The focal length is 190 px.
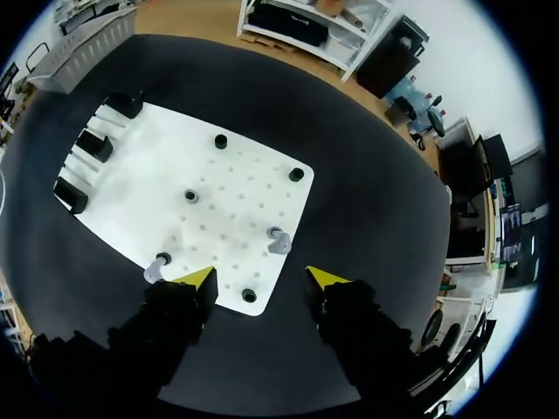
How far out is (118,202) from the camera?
0.138m

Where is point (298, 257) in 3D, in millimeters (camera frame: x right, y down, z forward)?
(30, 52, 174)

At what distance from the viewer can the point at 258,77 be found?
0.699 feet

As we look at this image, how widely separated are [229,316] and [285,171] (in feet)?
0.498

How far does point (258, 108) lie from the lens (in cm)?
20.0

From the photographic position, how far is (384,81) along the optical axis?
124.1 centimetres

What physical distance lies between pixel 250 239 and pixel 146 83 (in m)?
0.253

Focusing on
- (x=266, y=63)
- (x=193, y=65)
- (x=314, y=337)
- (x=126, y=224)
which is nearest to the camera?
(x=126, y=224)

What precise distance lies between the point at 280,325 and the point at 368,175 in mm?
207

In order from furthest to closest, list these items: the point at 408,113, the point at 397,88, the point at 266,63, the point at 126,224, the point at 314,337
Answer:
the point at 397,88 → the point at 408,113 → the point at 266,63 → the point at 314,337 → the point at 126,224

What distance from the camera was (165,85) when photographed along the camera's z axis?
0.591 feet

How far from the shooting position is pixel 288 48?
126.5cm

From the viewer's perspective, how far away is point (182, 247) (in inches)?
5.77

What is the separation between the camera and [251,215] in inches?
6.56

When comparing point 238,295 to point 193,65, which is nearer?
point 238,295

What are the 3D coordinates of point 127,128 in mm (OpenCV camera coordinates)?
(-159, -85, 152)

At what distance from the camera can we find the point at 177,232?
14.8 centimetres

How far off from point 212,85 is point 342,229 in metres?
0.237

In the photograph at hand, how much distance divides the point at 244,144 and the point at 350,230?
0.148 metres

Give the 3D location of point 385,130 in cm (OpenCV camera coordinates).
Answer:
(20.2, -12.6, 25.2)

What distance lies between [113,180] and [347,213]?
0.257 m

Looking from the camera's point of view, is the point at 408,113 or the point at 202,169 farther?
the point at 408,113

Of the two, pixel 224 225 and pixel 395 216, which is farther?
pixel 395 216
